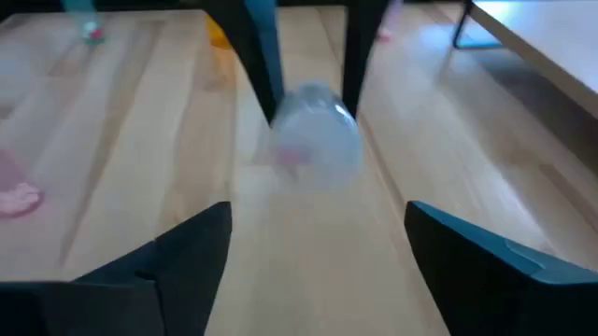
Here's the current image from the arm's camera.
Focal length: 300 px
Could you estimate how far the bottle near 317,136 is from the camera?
10.5 cm from the camera.
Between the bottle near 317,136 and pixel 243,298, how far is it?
Around 9.1 cm, point to point.
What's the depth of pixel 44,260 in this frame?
It's roughly 15.6 cm from the lens.
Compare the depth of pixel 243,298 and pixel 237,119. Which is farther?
Looks like pixel 237,119.
